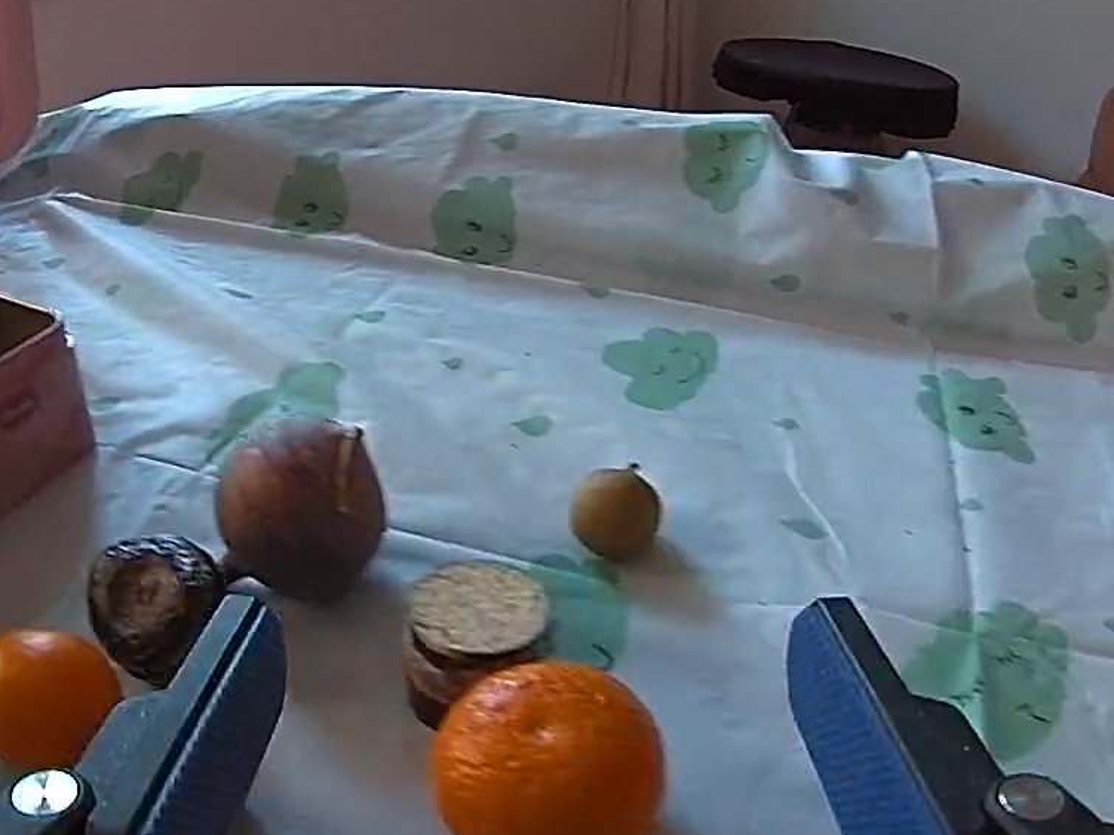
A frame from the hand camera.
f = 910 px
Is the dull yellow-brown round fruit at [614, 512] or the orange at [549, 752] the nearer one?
The orange
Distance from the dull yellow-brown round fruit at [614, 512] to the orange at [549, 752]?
3.9 in
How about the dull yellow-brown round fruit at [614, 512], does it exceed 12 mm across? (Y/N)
Y
